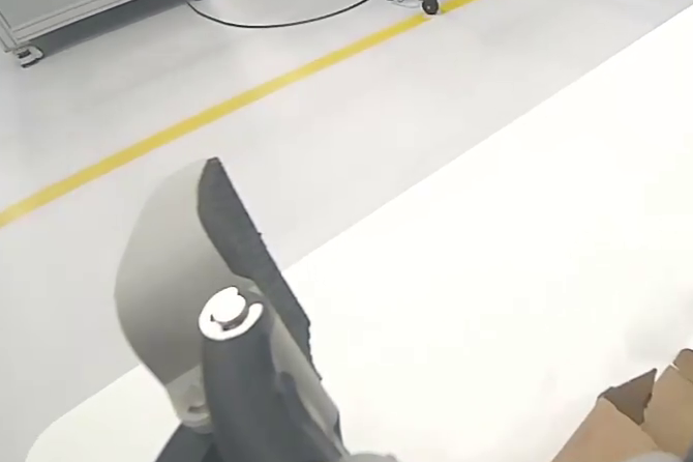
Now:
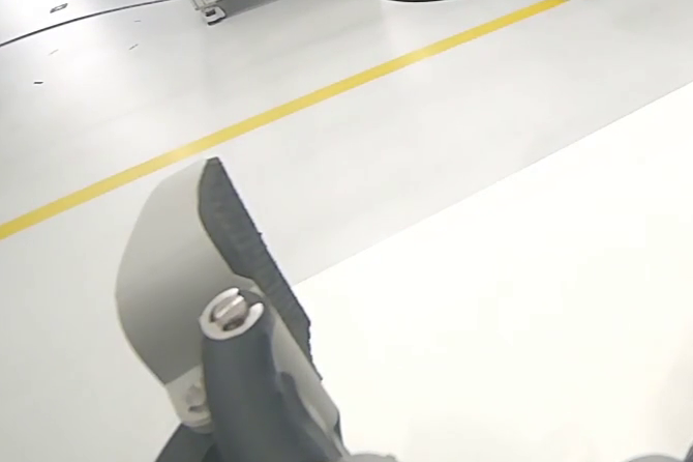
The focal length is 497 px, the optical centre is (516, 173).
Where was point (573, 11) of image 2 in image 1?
[436, 30]
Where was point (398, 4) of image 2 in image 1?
[248, 31]
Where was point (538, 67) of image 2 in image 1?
[403, 90]
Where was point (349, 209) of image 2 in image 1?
hidden
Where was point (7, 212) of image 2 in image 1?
out of view
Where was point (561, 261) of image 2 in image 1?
[381, 340]
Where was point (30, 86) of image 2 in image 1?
out of view
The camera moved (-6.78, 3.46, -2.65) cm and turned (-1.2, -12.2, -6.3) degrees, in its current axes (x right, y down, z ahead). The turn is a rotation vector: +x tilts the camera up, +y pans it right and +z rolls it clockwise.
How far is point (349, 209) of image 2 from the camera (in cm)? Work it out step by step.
Match in image 1: hidden, so can't triangulate
Estimated depth ≈ 138.5 cm
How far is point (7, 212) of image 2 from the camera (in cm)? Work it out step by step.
Match in image 1: out of view, so can't triangulate
Estimated depth ≈ 159.2 cm
